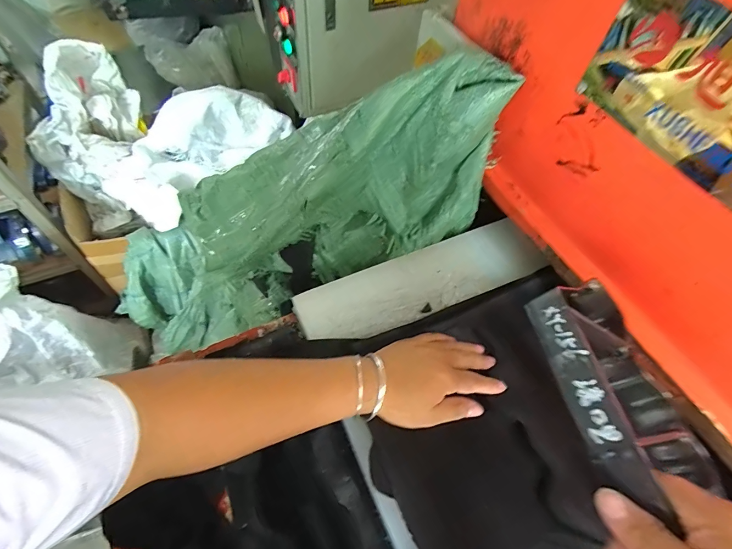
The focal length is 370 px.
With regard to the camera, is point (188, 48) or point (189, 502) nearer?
point (189, 502)

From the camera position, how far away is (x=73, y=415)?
9.60 inches

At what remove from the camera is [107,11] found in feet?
3.07

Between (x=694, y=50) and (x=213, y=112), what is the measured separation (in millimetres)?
1000

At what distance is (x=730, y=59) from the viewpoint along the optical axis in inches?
10.54

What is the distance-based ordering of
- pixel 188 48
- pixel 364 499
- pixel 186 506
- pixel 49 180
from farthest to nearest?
pixel 188 48 → pixel 49 180 → pixel 364 499 → pixel 186 506

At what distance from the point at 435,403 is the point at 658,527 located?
0.19m

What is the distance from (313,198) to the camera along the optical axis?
0.48 m

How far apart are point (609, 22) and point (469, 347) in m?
0.34

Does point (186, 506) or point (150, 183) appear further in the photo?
point (150, 183)

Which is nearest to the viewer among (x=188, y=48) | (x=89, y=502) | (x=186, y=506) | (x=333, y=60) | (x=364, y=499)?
(x=89, y=502)

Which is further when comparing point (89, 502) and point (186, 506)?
point (186, 506)

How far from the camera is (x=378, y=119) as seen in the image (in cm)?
44.4

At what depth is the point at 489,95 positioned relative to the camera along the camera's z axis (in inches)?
16.14

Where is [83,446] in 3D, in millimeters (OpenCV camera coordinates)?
(-180, 110, 238)

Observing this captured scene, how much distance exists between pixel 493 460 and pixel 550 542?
7.6 cm

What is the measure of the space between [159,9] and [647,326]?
3.946ft

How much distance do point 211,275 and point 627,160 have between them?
502 mm

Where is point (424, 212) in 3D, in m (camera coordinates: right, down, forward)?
(0.079, -0.083, 0.501)

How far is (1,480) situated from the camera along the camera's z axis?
19.8cm

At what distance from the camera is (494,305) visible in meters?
0.46

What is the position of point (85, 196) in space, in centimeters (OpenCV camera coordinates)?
(-85.9, -23.8, 114.3)

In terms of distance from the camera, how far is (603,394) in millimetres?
253
